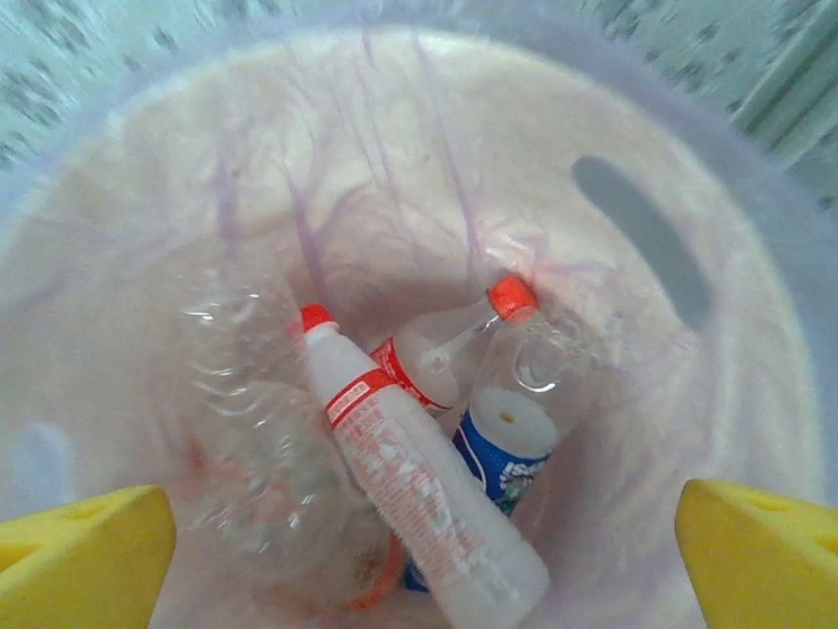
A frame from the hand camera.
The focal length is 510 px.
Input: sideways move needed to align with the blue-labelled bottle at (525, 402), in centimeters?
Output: 5.5 to the right
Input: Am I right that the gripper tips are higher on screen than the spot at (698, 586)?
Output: yes
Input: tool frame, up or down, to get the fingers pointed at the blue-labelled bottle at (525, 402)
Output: down
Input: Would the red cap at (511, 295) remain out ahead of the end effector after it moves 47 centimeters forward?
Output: no
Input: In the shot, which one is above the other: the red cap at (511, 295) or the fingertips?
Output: the red cap at (511, 295)
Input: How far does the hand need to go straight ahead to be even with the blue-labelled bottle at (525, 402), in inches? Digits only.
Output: 6.1
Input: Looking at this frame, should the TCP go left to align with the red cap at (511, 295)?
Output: no
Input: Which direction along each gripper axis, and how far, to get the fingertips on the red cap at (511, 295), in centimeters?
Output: 5.4 to the right, 4.7 down, 21.1 forward
